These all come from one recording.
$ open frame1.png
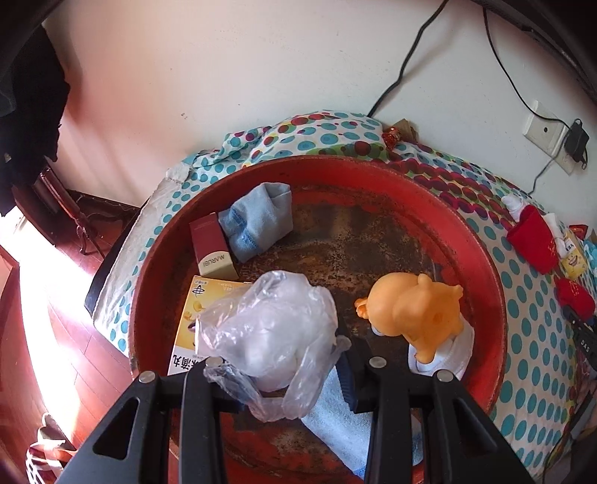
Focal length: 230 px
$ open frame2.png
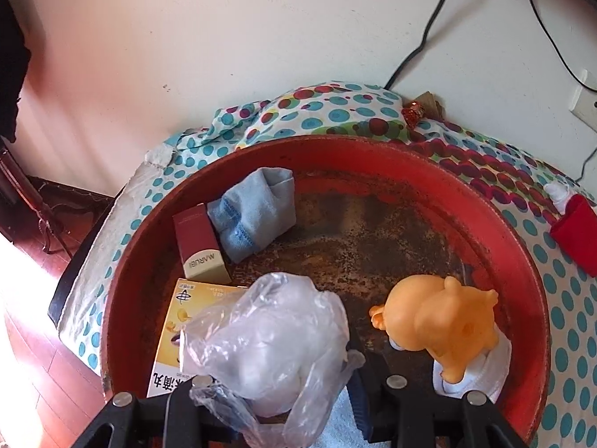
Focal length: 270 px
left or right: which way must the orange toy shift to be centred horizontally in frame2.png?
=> left
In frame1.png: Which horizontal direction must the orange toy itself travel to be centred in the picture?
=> left
